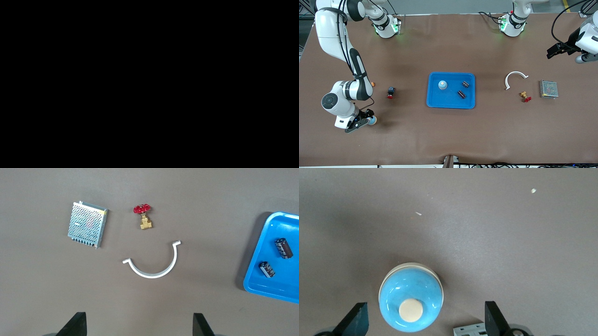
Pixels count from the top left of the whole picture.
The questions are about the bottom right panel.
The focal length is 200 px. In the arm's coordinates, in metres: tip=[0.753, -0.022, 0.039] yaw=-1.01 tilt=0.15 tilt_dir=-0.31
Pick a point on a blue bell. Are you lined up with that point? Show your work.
Blue bell: at (411, 296)
Going straight down, the gripper lands at: (426, 302)
Offset right in the picture ≈ -0.013 m
Offset up in the picture ≈ 0.006 m
Picture right, in the arm's axes = (cos(yaw), sin(yaw)) = (cos(-1.01), sin(-1.01)) = (0.532, -0.847)
Picture up, in the arm's axes = (-sin(yaw), cos(yaw)) = (0.847, 0.532)
Move = offset right · picture right + offset up · picture up = -0.013 · (0.532, -0.847) + 0.006 · (0.847, 0.532) = (-0.002, 0.014) m
New position = tip + move = (0.753, -0.022) + (-0.002, 0.014) = (0.751, -0.008) m
Length of the move = √((-0.002)² + 0.014²) = 0.014 m
Lined up (within 0.02 m)? 0.014 < 0.02, so yes
